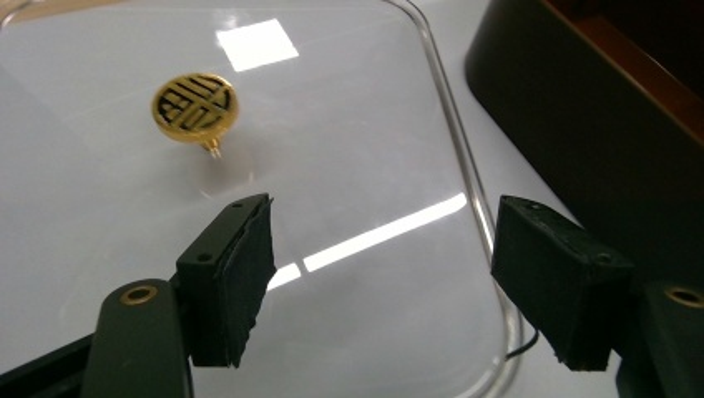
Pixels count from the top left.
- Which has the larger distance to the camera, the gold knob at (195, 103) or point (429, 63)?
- point (429, 63)
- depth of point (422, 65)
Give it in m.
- roughly 0.217 meters
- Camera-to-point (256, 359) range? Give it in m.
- roughly 0.139 meters
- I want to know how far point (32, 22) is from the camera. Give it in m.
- roughly 0.209 meters
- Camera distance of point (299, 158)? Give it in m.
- roughly 0.181 meters
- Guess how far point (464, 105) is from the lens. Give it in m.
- roughly 0.205 meters
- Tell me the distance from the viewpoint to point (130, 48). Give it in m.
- roughly 0.205 meters
